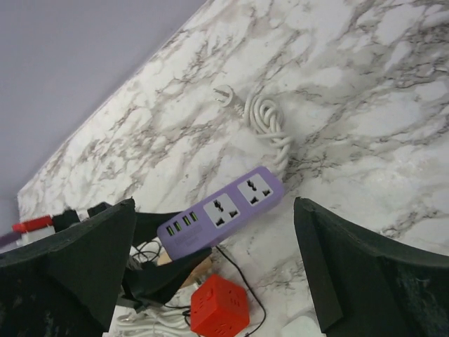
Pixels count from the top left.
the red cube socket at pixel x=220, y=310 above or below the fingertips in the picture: below
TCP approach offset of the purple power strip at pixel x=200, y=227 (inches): 3
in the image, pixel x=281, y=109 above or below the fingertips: above
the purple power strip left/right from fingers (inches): left 1
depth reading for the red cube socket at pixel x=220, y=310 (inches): 14
